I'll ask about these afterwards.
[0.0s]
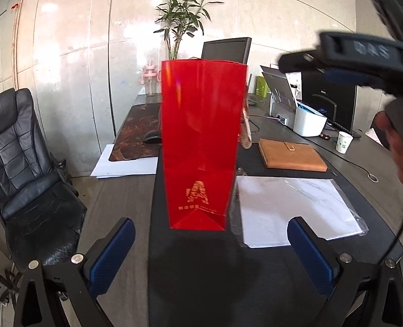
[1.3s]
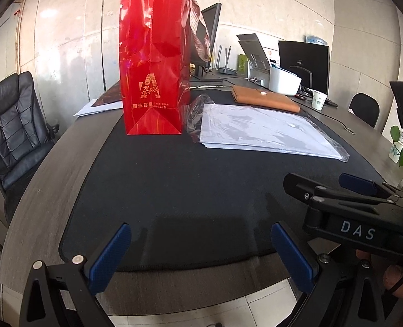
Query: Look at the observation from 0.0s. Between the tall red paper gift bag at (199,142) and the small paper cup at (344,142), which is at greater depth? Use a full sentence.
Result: Between the tall red paper gift bag at (199,142) and the small paper cup at (344,142), the more distant from the lens is the small paper cup.
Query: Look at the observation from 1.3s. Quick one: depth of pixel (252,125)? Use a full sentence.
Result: The distance between the camera and pixel (252,125) comes out to 13.1 in.
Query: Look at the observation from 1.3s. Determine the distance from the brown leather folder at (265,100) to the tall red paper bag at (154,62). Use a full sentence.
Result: Between the brown leather folder at (265,100) and the tall red paper bag at (154,62), the distance is 14.2 in.
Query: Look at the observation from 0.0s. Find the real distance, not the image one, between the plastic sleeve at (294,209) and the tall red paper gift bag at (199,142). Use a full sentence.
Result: Taking depth into account, the plastic sleeve at (294,209) and the tall red paper gift bag at (199,142) are 10.9 in apart.
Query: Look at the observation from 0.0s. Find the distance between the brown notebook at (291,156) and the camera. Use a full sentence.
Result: The range from the camera to the brown notebook at (291,156) is 21.1 in.
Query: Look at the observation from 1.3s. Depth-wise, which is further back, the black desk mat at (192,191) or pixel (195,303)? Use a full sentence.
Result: Comparing pixel (195,303) and the black desk mat at (192,191), the more distant object is the black desk mat at (192,191).
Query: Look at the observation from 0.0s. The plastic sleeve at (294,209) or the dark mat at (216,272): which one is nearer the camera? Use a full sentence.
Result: Between the dark mat at (216,272) and the plastic sleeve at (294,209), the nearer to the camera turns out to be the dark mat.
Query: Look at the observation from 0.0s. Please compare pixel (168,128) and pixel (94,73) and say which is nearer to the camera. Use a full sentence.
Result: Comparing how far pixel (168,128) and pixel (94,73) are from the camera, the nearer is pixel (168,128).
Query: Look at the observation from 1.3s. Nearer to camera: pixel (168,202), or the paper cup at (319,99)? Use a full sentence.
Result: Of pixel (168,202) and the paper cup at (319,99), the camera is closer to pixel (168,202).
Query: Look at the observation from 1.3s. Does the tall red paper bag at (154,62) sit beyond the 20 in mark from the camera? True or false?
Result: false
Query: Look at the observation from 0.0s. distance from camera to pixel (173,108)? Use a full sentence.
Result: The image puts pixel (173,108) at a depth of 8.5 in.
